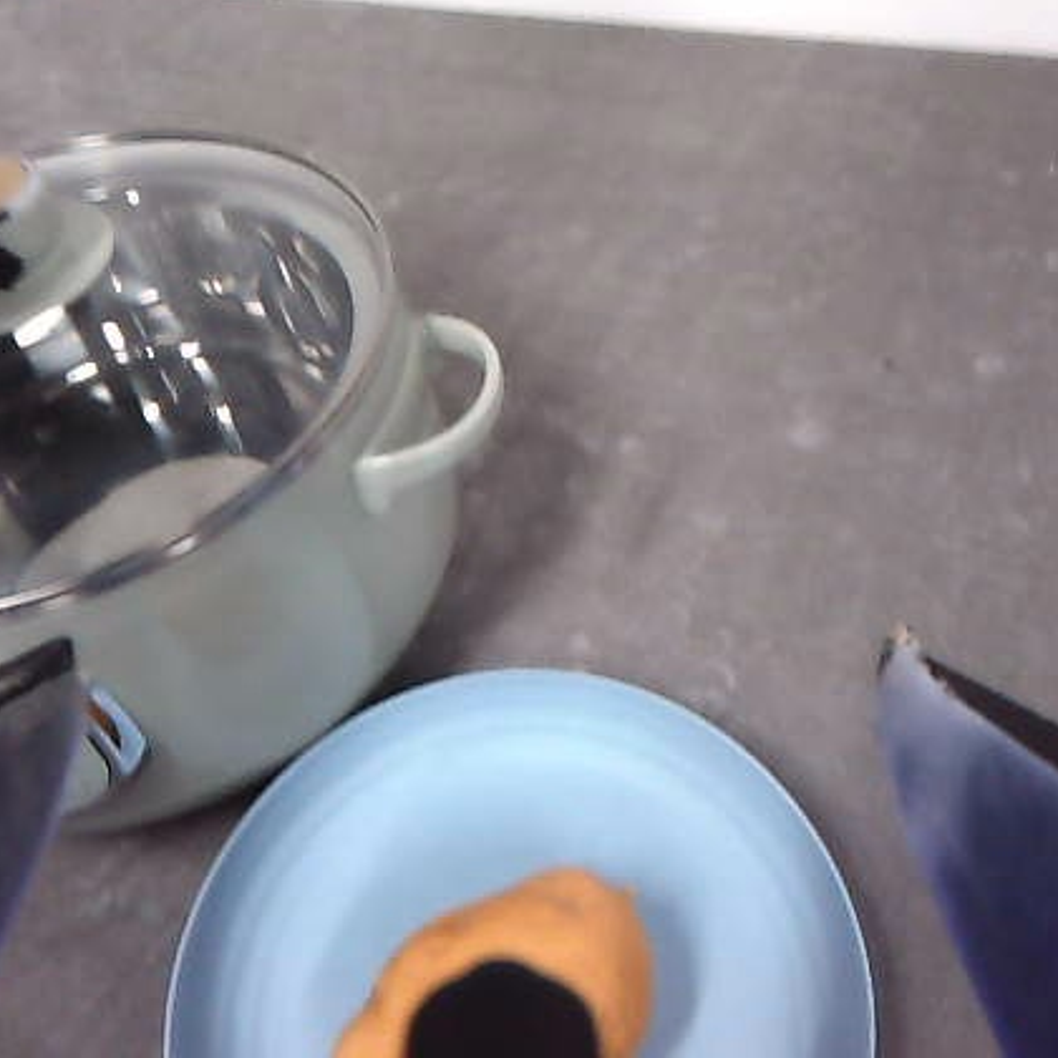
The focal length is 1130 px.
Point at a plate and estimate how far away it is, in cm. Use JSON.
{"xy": [482, 779], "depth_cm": 39.0}
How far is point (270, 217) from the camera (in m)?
0.43
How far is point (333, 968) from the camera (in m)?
0.35
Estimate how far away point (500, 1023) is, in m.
0.29
